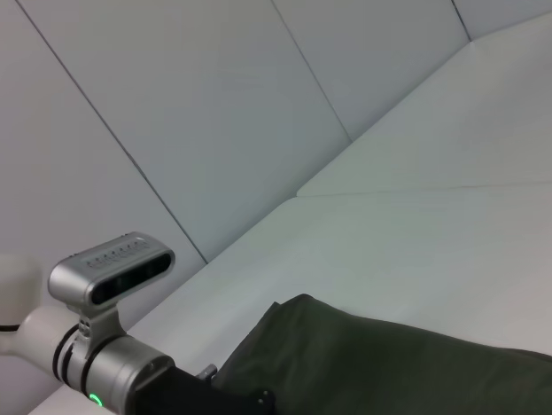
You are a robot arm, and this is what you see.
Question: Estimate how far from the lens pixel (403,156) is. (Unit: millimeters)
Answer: 841

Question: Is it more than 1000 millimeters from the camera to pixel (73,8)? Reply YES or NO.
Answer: NO

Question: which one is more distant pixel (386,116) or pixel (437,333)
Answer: pixel (386,116)

